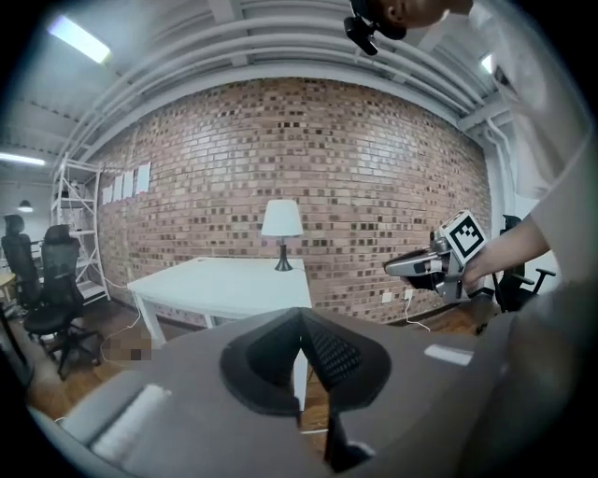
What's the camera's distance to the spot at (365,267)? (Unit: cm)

101.8 cm

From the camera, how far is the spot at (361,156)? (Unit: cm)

94.0 cm

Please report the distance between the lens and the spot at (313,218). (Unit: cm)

96.9 cm

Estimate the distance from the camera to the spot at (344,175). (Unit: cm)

94.9 cm

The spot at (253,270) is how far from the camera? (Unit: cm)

72.7 cm

